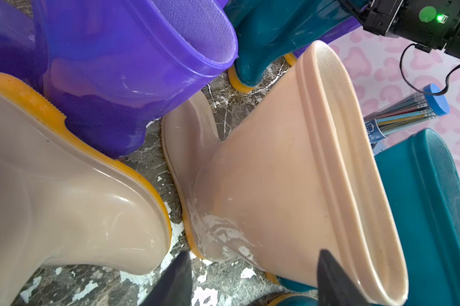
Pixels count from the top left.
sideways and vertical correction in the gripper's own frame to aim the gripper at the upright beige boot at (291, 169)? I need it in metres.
0.027 m to the right / 0.022 m down
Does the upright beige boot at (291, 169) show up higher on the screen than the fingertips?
yes
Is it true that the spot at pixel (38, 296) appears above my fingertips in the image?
no
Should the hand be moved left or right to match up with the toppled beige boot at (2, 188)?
left
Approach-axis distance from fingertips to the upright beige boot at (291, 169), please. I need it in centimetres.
8.4 cm
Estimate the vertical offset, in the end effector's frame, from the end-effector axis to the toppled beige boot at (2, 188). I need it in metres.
0.023 m down
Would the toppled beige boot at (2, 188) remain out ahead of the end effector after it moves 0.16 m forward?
no
